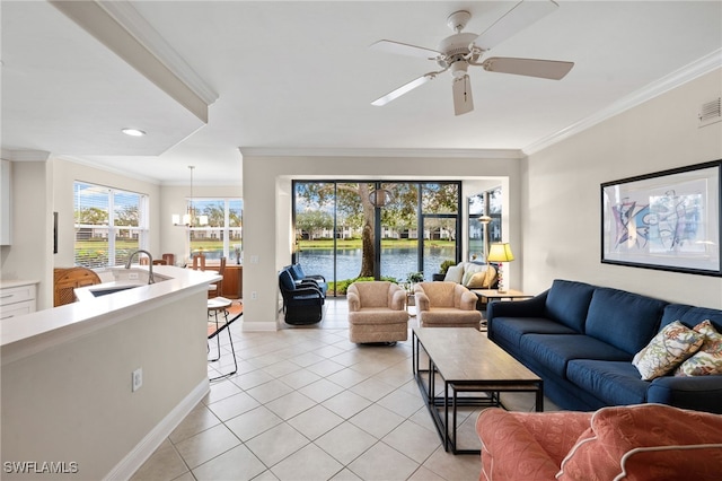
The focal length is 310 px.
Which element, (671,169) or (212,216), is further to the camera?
(212,216)

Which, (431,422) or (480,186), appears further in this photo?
(480,186)

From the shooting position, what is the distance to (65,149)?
361 centimetres

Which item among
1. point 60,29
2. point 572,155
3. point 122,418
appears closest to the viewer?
point 60,29

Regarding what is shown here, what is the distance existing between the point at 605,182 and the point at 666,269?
1.09m

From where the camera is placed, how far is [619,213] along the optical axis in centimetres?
311

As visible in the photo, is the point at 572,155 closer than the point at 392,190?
Yes

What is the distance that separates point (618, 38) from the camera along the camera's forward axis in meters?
2.09

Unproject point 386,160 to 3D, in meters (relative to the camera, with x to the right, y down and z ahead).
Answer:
(0.40, -1.26, 4.89)

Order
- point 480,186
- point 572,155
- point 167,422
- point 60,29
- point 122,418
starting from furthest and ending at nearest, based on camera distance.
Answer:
point 480,186 → point 572,155 → point 167,422 → point 122,418 → point 60,29

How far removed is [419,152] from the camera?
485cm

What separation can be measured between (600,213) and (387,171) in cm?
278

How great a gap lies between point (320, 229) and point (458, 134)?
3.44 meters

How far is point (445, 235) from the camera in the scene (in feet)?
22.2

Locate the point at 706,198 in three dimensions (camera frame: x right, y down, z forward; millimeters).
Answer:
(2632, -322, 2357)

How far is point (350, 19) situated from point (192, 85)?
58.3 inches

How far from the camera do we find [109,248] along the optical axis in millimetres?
5969

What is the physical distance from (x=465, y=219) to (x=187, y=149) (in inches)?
210

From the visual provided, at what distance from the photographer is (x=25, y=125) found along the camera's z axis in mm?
2846

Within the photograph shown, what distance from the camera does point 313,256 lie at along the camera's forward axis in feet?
21.5

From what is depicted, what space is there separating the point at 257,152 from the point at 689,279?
5.06 m

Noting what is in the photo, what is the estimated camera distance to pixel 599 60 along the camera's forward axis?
236 centimetres

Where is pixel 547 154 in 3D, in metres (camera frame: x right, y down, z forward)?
(2.60, -1.20, 4.30)
